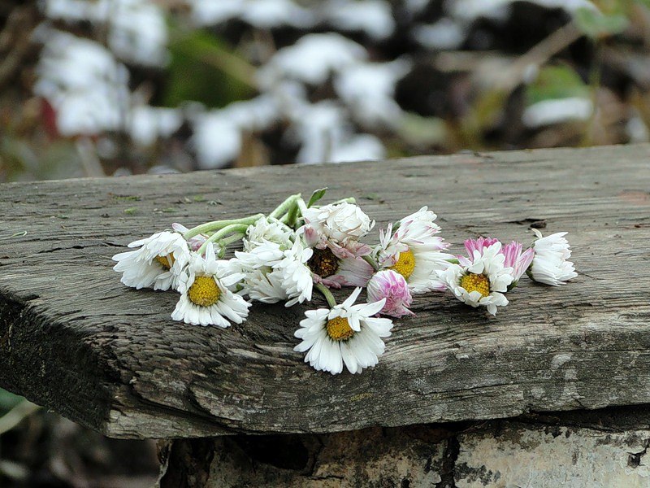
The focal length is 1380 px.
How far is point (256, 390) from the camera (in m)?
0.339
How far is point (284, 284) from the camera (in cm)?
34.8
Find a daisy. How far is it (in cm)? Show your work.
Position in the image: (344, 336)
Edges: (294, 348), (392, 323)
Span in the image = √((392 − 294)² + (348 − 323)²) = 101 px
Actual span ≈ 2.5 cm
Distance = focal length × actual span ÷ span in the image = 1380 × 2.5 ÷ 101 = 34.2 cm
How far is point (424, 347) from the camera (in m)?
0.356
